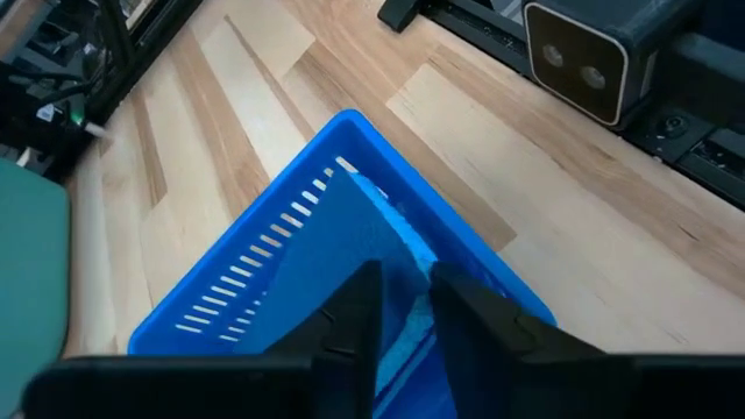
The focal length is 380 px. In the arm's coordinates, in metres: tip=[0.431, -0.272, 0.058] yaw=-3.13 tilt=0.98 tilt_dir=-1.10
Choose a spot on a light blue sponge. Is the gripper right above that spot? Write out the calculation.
Light blue sponge: at (402, 238)
Spot straight below the gripper: (409, 278)
Gap right in the picture ~ 0.000 m
Gap up in the picture ~ 0.011 m
Picture right, in the arm's axes = (cos(yaw), sin(yaw)) = (cos(-3.13), sin(-3.13)) = (-1.000, -0.012)
Picture up, in the arm's axes = (-sin(yaw), cos(yaw)) = (0.012, -1.000)
Move = gap right * picture right + gap up * picture up = 0.000 * (-1.000, -0.012) + 0.011 * (0.012, -1.000) = (0.000, -0.011) m
Target = tip + move = (0.431, -0.272) + (0.000, -0.011) = (0.431, -0.283) m
Distance to move = sqrt(0.000**2 + (-0.011)**2) = 0.011 m
Lined up (within 0.02 m)? 0.011 < 0.02, so yes
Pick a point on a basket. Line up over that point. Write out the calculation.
Basket: at (269, 268)
Spot straight below the gripper: (409, 278)
Gap right in the picture ~ -0.087 m
Gap up in the picture ~ 0.027 m
Picture right, in the arm's axes = (cos(yaw), sin(yaw)) = (cos(-3.13), sin(-3.13)) = (-1.000, -0.012)
Picture up, in the arm's axes = (-sin(yaw), cos(yaw)) = (0.012, -1.000)
Move = gap right * picture right + gap up * picture up = -0.087 * (-1.000, -0.012) + 0.027 * (0.012, -1.000) = (0.087, -0.026) m
Target = tip + move = (0.431, -0.272) + (0.087, -0.026) = (0.518, -0.298) m
Distance to move = sqrt(0.087**2 + (-0.026)**2) = 0.091 m
Lined up before moving (within 0.02 m)? 0.091 >= 0.02, so no
